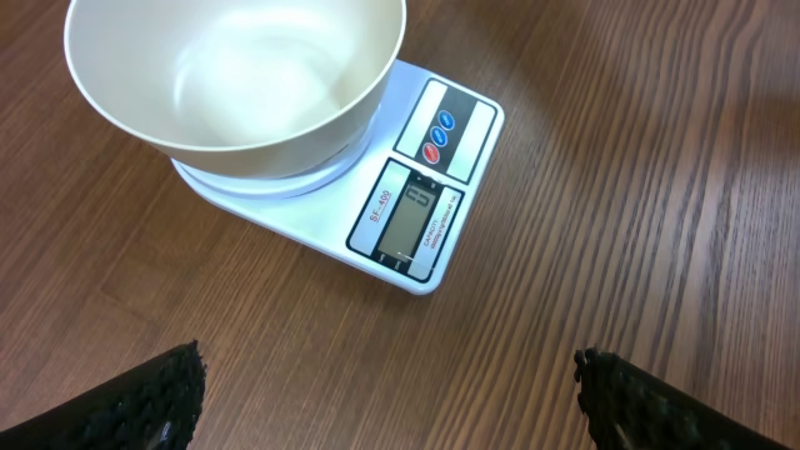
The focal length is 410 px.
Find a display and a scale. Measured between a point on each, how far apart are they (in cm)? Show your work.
Display: at (404, 230), depth: about 25.5 cm
Scale: at (373, 208), depth: about 25.6 cm
Difference in the image plane: about 2.4 cm
Depth difference = 25.6 - 25.5 = 0.1 cm
Straight-line distance = sqrt(difference in the image plane^2 + depth difference^2) = sqrt(2.4^2 + 0.1^2) = 2.4 cm
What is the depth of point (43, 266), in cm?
25.7
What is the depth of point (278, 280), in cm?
26.0
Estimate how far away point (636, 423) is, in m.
0.077
